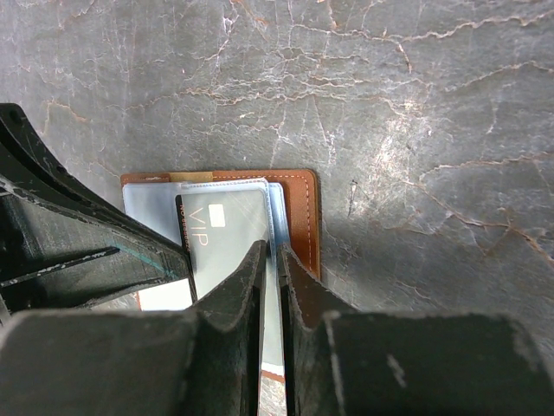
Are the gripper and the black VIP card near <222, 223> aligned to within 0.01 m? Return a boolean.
False
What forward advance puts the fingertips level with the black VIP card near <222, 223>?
21 mm
